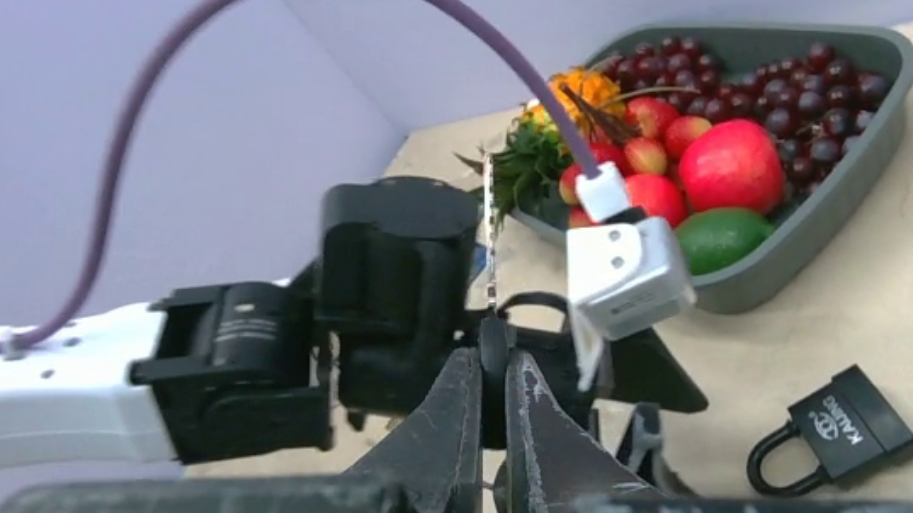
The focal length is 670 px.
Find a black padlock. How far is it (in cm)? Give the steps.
Position in the image: (857, 437)
Edge pixels: (795, 404), (850, 486)
Size in pixels = √((850 − 795)² + (486 − 404)²) = 99 px
Actual size ≈ 5.2 cm
Distance from the camera = focal length × actual size ÷ size in pixels = 670 × 5.2 ÷ 99 = 35.2 cm
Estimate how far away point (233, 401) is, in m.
0.29
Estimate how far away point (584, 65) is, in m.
0.71
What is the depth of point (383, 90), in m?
0.99
